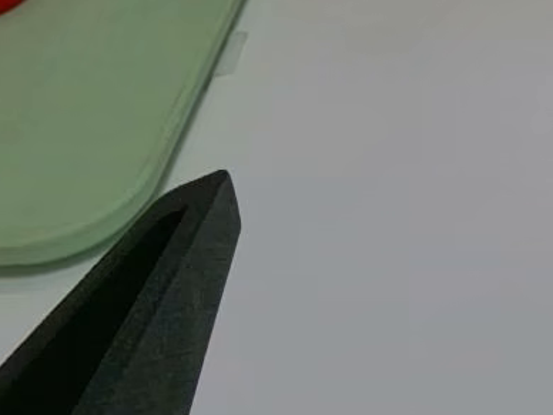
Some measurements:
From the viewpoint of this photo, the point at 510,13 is 36.1 cm away.
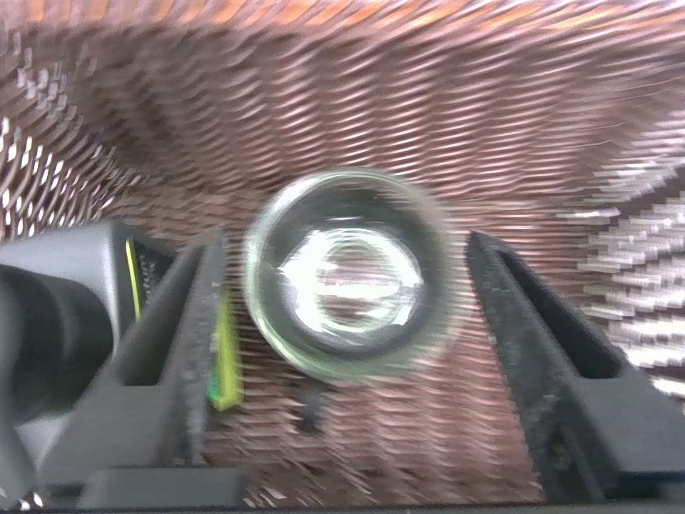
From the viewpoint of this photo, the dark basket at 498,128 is 19.4 cm away.
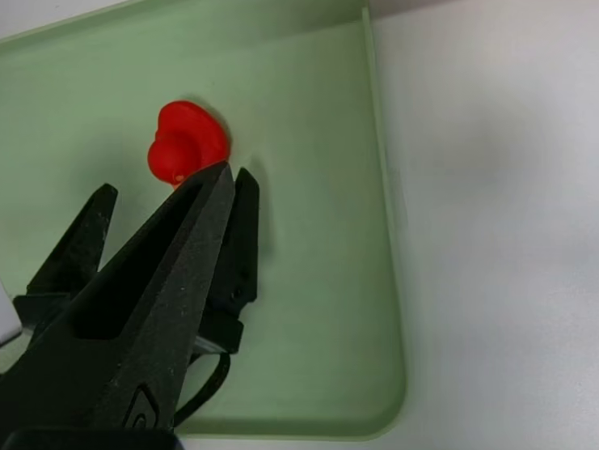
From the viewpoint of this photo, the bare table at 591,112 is 23.8 cm away.
